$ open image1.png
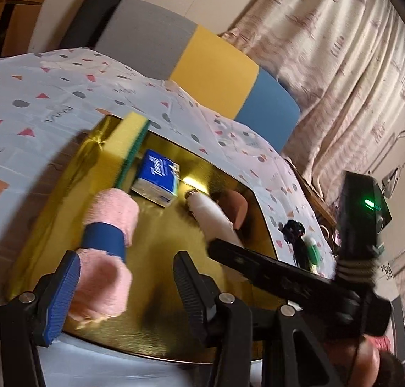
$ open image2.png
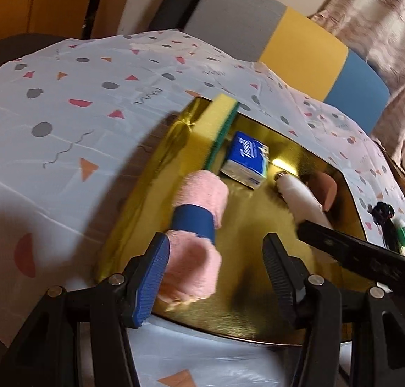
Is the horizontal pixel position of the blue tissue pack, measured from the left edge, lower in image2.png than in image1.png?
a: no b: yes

a: no

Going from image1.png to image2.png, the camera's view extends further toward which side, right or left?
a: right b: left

b: left

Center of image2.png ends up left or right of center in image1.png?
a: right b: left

b: left

